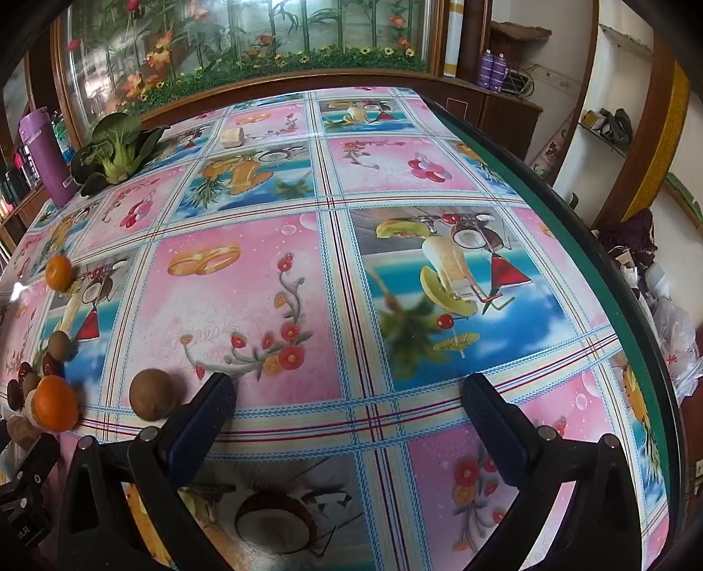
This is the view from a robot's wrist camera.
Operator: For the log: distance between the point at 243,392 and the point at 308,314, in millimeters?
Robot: Roughly 50 mm in a straight line.
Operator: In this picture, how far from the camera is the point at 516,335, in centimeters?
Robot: The depth is 12.6 cm.
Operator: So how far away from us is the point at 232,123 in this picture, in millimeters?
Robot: Its depth is about 320 mm.
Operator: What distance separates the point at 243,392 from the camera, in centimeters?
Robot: I'd estimate 11.0 cm.
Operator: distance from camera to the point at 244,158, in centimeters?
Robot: Roughly 24.8 cm.
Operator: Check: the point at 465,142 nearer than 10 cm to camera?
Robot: no
